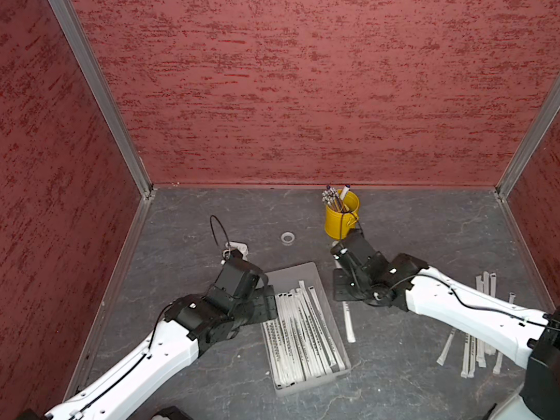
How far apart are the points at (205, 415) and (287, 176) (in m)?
0.73
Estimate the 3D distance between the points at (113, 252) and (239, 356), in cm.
50.7
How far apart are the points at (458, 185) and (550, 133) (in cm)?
30.7
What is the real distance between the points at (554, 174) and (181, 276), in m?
1.06
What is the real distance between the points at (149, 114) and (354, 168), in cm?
62.9
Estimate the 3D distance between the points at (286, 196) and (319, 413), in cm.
64.5
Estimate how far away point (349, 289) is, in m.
0.74
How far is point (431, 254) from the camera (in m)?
1.07
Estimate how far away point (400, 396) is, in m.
0.83
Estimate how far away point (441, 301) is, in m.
0.54
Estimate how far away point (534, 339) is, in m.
0.45
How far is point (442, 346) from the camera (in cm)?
90.1
